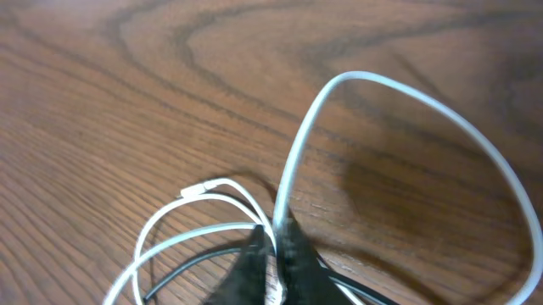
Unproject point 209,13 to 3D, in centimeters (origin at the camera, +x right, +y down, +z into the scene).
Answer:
(-4.6, -10.5, 20.8)

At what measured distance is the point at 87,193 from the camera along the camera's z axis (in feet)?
0.721

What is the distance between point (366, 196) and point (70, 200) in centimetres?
23.1

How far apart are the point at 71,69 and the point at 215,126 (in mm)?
183

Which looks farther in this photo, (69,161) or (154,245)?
(69,161)

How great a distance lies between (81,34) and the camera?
268 mm

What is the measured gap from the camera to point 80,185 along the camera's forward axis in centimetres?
22.5

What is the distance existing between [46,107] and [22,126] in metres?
0.037

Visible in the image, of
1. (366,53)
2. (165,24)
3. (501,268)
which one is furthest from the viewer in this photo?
(165,24)

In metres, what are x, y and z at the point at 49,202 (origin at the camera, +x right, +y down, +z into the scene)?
(-0.190, 0.044, 0.236)

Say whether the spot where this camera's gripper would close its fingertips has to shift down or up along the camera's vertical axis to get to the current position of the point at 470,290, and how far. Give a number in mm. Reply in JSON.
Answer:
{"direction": "down", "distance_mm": 26}

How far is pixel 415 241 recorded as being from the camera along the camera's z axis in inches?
5.12

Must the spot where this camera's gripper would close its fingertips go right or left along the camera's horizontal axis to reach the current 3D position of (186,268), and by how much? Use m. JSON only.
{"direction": "left", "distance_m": 0.052}

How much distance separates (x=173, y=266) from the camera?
0.580ft

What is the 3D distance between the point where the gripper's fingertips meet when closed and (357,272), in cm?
6.7

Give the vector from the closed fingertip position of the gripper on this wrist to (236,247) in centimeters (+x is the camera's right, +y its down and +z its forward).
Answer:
(-1.9, 2.2, 6.8)

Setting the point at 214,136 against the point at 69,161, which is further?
the point at 69,161

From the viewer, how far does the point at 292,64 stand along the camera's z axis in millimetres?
173

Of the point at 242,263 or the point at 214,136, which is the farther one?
the point at 214,136

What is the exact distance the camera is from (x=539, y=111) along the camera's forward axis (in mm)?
122

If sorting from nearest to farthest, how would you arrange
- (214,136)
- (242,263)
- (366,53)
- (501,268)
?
(242,263), (501,268), (366,53), (214,136)

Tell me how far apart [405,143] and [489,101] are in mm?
42

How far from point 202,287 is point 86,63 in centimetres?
22.8

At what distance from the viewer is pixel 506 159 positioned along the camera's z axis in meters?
0.123

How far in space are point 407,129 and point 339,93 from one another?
0.041 m

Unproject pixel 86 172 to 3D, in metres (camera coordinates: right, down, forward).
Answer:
(-0.151, 0.017, 0.226)

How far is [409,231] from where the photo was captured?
13.2 centimetres
